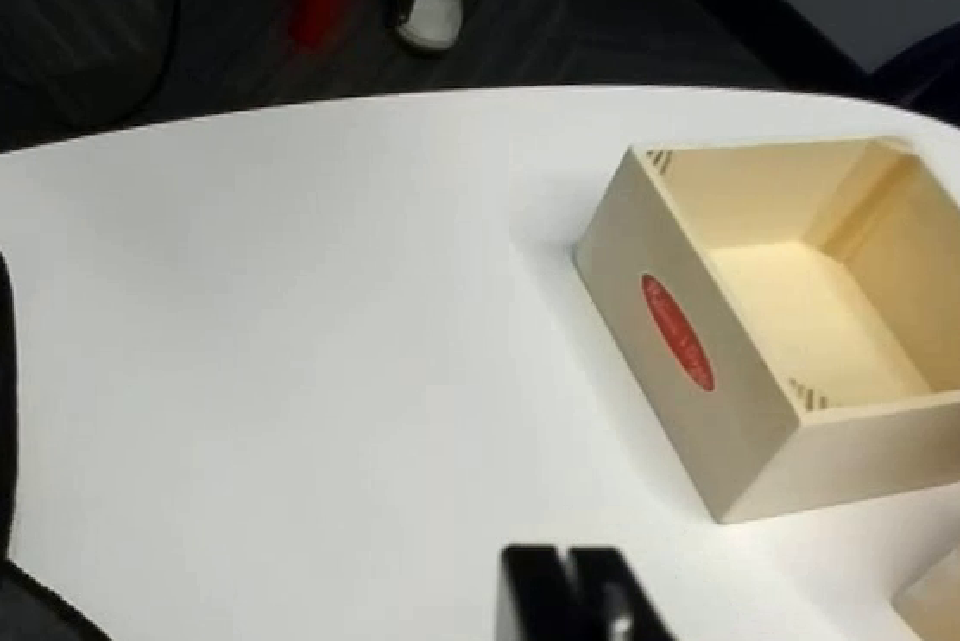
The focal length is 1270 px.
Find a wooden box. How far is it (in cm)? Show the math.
Location: (857, 367)
Edge pixels: (736, 147), (925, 485)
Size in the image = sqrt((925 - 736)^2 + (485 - 147)^2) = 387 px
Real size ≈ 14.5 cm
Distance = focal length * real size / size in the image = 1270 * 14.5 / 387 = 47.6 cm
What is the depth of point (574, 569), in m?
0.158
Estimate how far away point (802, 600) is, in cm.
44.1
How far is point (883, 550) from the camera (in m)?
0.460
